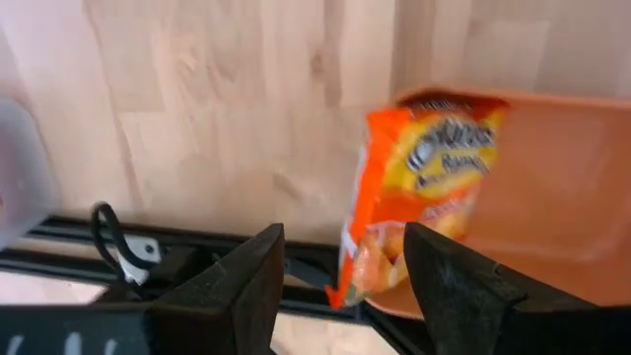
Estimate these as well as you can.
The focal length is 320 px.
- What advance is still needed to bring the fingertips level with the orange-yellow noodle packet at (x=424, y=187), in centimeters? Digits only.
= 7.1
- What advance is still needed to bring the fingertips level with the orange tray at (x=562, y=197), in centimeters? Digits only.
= 12.6
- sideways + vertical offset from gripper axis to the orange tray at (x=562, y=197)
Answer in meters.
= right: 0.176, then down: 0.039
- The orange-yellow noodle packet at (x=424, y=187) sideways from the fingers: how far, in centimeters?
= right: 4.9
